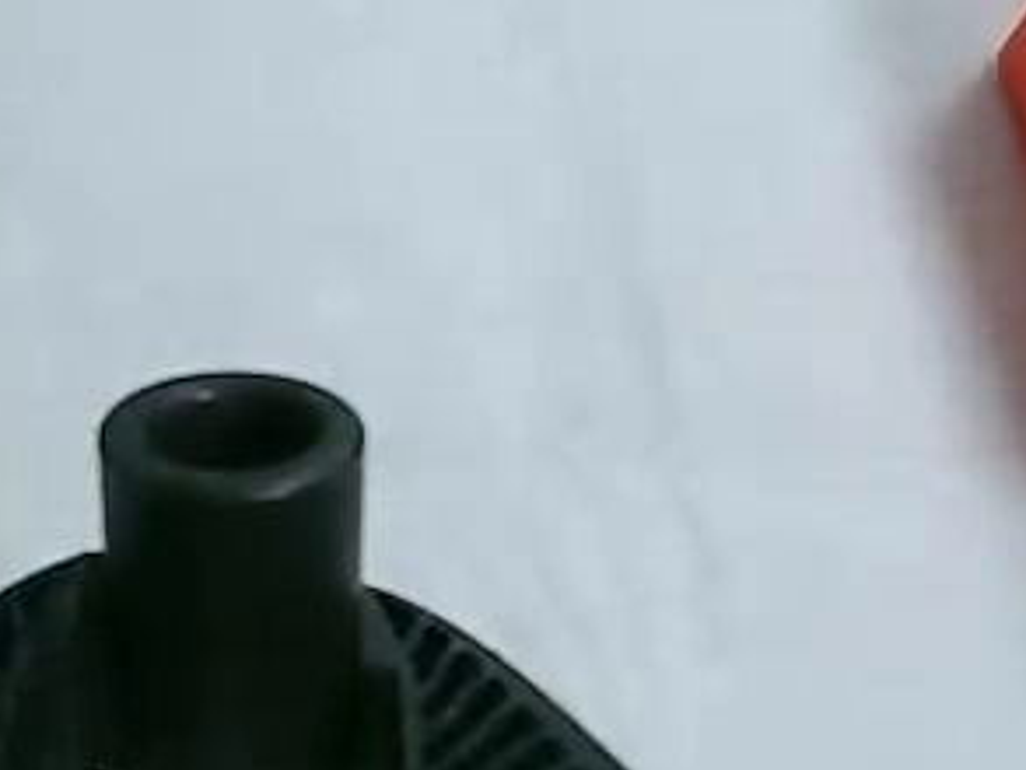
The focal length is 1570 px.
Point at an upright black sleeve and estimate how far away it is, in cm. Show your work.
Position in the image: (225, 498)
Endpoints: (106, 635), (365, 635)
Apparent size = 365 - 106 = 259 px
Real size ≈ 2.1 cm
Depth = focal length · real size / apparent size = 1570 · 2.1 / 259 = 12.7 cm
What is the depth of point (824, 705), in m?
0.22
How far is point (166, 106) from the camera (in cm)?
26.7
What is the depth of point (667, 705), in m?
0.22
